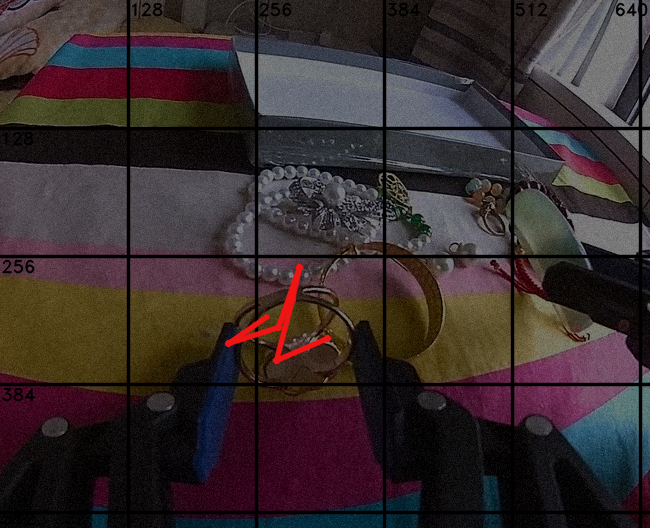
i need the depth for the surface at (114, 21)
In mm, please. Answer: 650
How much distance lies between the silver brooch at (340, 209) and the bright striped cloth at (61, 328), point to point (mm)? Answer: 140
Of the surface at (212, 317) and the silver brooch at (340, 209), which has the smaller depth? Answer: surface at (212, 317)
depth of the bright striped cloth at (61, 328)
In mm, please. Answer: 116
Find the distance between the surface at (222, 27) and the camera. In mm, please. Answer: 823
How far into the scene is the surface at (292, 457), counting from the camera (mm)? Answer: 115
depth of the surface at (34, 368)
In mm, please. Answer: 102
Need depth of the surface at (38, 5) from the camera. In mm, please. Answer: 466
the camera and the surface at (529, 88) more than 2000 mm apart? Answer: no
